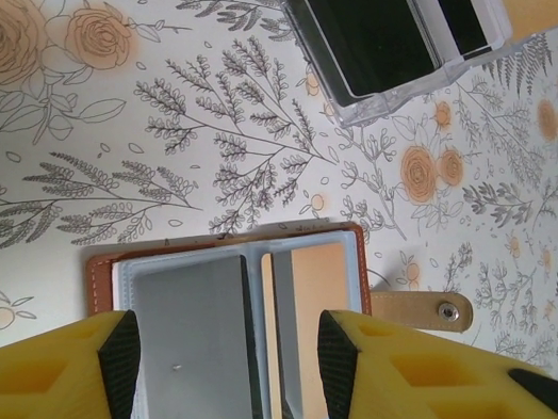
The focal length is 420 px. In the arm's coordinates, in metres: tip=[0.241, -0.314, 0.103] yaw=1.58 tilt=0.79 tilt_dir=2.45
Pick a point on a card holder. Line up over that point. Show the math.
Card holder: pixel (97, 273)
Going straight down, the gripper lands at: (116, 289)
Offset right in the picture ≈ -0.006 m
Offset up in the picture ≈ 0.006 m
Picture right, in the arm's axes = (cos(yaw), sin(yaw)) = (cos(1.58), sin(1.58)) = (-0.009, 1.000)
Picture up, in the arm's axes = (-sin(yaw), cos(yaw)) = (-1.000, -0.009)
Move = offset right × picture right + offset up × picture up = -0.006 × (-0.009, 1.000) + 0.006 × (-1.000, -0.009) = (-0.006, -0.006) m
Target = tip + move = (0.241, -0.314) + (-0.006, -0.006) = (0.235, -0.320) m
Distance to move = √((-0.006)² + (-0.006)²) = 0.008 m
Lined up before the move (within 0.02 m)? 0.008 < 0.02, so yes
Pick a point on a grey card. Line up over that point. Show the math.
Grey card: pixel (191, 331)
Going straight down, the gripper lands at: (116, 289)
Offset right in the picture ≈ 0.032 m
Offset up in the picture ≈ -0.019 m
Picture right, in the arm's axes = (cos(yaw), sin(yaw)) = (cos(1.58), sin(1.58)) = (-0.009, 1.000)
Picture up, in the arm's axes = (-sin(yaw), cos(yaw)) = (-1.000, -0.009)
Move = offset right × picture right + offset up × picture up = 0.032 × (-0.009, 1.000) + (-0.019) × (-1.000, -0.009) = (0.019, 0.032) m
Target = tip + move = (0.241, -0.314) + (0.019, 0.032) = (0.260, -0.282) m
Distance to move = √(0.019² + 0.032²) = 0.037 m
Lined up before the move (within 0.02 m)? 0.037 ≥ 0.02, so no
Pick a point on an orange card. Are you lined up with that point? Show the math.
Orange card: pixel (330, 294)
Going straight down, the gripper lands at: (116, 289)
Offset right in the picture ≈ 0.111 m
Offset up in the picture ≈ -0.012 m
Picture right, in the arm's axes = (cos(yaw), sin(yaw)) = (cos(1.58), sin(1.58)) = (-0.009, 1.000)
Picture up, in the arm's axes = (-sin(yaw), cos(yaw)) = (-1.000, -0.009)
Move = offset right × picture right + offset up × picture up = 0.111 × (-0.009, 1.000) + (-0.012) × (-1.000, -0.009) = (0.011, 0.111) m
Target = tip + move = (0.241, -0.314) + (0.011, 0.111) = (0.252, -0.203) m
Distance to move = √(0.011² + 0.111²) = 0.112 m
Lined up (within 0.02 m)? 0.112 ≥ 0.02, so no
